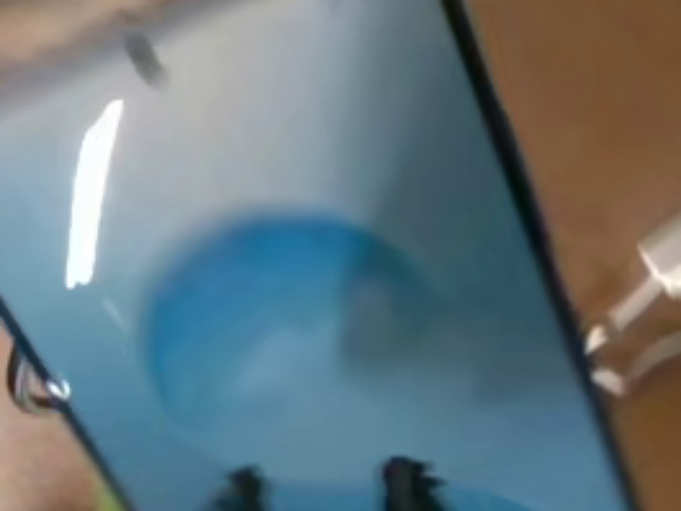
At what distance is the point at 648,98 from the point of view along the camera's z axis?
1.045 feet

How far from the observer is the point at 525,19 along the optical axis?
9.42 inches

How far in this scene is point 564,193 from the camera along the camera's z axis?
35.6 centimetres

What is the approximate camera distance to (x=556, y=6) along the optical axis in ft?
0.79

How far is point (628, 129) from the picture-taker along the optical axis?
13.06 inches

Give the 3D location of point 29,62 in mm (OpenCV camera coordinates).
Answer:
(-66, -41, 173)

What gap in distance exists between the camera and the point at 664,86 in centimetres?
31.4

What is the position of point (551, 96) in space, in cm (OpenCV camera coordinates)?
(7.2, -5.4, 28.3)

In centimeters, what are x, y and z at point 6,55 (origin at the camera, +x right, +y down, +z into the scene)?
(-6.9, -4.1, 16.9)

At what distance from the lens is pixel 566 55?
0.871 feet

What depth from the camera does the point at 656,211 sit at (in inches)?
16.85

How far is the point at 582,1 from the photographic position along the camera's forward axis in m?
0.24
